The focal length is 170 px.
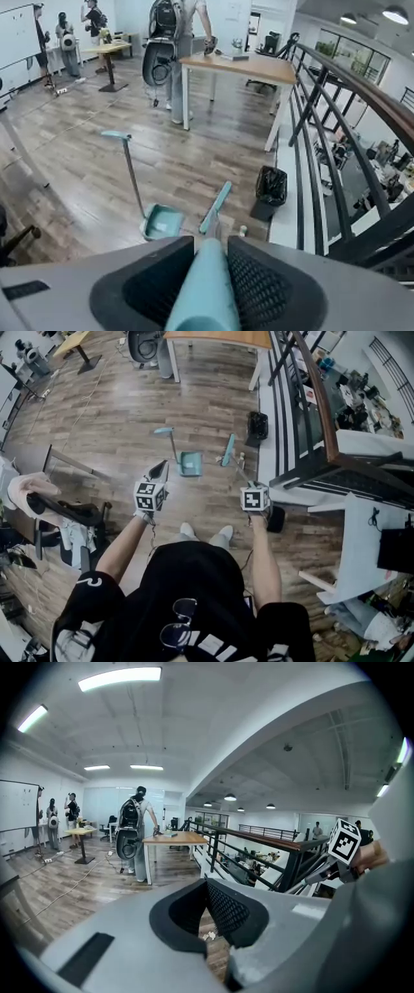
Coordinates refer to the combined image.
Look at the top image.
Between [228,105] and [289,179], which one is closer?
[289,179]

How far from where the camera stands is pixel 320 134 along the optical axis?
0.921 metres

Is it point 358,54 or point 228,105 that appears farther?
point 358,54

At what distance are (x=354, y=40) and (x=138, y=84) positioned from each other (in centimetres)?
714.7

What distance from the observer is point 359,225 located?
7.635 ft

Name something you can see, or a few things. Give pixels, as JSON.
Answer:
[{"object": "broom handle", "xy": [198, 301]}]

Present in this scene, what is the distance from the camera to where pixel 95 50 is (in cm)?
199.5

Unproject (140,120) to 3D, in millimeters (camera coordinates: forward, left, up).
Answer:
(1930, 800, 532)

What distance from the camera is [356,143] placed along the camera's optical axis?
549 millimetres

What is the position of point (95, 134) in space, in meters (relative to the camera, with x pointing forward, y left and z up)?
(1.692, 1.240, 0.322)

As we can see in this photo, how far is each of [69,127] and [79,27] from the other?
417.8 centimetres

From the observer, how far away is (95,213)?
1.090 metres

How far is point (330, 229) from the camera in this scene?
97.43 inches

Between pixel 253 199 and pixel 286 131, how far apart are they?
3.322ft

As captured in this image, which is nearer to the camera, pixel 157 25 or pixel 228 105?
pixel 157 25

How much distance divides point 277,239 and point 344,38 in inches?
291.89

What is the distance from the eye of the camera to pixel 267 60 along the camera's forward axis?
1532 millimetres

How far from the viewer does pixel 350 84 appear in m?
0.607
